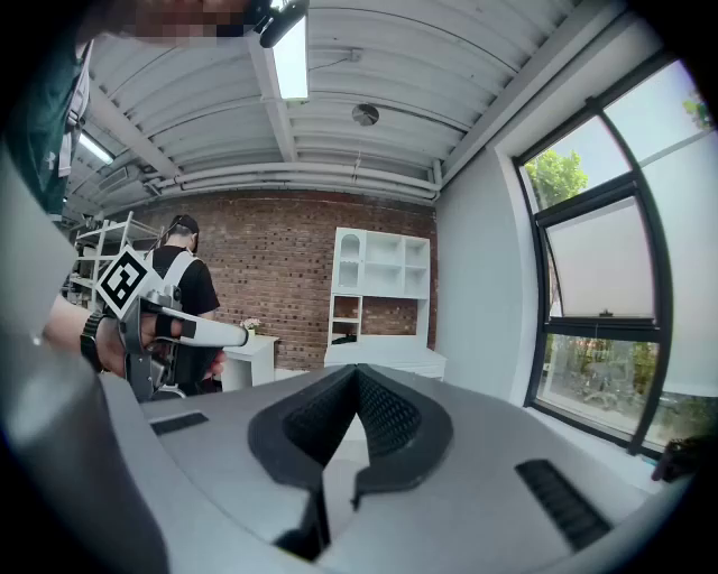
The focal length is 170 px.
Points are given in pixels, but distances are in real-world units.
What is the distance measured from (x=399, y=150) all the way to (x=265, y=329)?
2597 mm

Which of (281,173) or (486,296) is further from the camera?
(281,173)

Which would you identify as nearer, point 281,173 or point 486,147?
point 486,147

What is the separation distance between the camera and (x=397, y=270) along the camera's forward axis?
178.0cm

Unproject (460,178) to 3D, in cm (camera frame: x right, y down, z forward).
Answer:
(116.7, -120.9, 160.0)

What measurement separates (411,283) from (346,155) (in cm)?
175.0

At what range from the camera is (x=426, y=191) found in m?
1.804

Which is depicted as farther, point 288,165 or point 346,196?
point 346,196

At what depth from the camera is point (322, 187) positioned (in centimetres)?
189.0

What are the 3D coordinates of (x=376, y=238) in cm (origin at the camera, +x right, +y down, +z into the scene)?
(17.5, -47.8, 176.1)

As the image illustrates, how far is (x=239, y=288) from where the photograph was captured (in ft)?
5.602

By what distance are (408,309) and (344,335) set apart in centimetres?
82.0

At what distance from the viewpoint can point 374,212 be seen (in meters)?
2.018

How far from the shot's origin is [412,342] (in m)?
1.740

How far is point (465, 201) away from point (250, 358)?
8.361 feet

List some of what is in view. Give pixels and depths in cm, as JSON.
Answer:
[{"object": "desk", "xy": [383, 355], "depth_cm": 134.6}]

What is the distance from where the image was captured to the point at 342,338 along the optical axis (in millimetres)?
1622

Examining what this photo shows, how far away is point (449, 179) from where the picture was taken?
1733 mm
